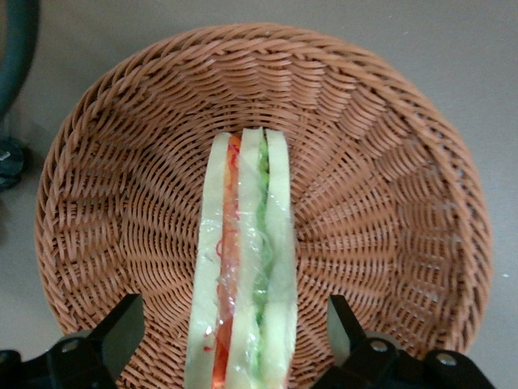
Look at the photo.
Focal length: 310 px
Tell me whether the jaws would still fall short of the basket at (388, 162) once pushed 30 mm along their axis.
yes
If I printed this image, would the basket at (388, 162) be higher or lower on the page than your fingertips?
higher
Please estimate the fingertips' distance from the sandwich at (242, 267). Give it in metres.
0.021
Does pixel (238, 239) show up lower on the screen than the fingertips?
no
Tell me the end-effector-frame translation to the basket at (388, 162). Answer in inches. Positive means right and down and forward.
3.8, -2.7, 2.1
